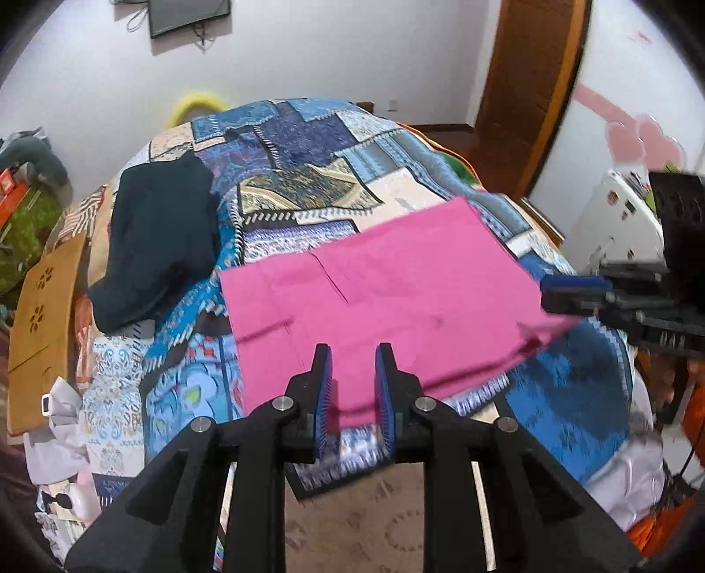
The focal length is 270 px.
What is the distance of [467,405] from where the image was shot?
0.519 feet

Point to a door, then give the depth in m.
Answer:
[529, 88], 1.269 m

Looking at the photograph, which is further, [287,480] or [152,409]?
[152,409]

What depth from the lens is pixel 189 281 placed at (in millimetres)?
310

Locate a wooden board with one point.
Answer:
[44,309]

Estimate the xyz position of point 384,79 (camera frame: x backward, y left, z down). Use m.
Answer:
(-1.402, -0.200, -1.348)

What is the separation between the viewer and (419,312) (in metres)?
0.218

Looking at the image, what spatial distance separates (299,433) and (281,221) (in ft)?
1.127

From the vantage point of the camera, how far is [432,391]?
0.158 m

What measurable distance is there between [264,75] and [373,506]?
1.637 meters

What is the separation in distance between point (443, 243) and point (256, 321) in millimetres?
229

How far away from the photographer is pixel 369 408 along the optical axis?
5.90 inches

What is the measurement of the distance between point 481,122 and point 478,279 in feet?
7.626

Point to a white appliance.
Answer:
(617, 221)

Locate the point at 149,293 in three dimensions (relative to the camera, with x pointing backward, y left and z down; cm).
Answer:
(-28.1, 26.6, 1.1)

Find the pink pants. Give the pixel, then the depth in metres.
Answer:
(397, 300), 0.232 metres

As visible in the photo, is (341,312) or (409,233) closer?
(341,312)

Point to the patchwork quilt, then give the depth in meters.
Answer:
[309,154], 0.571 meters

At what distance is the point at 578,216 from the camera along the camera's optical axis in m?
0.982

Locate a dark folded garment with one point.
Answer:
(159, 238)

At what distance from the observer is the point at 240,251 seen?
0.308 m

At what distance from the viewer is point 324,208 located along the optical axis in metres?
0.411
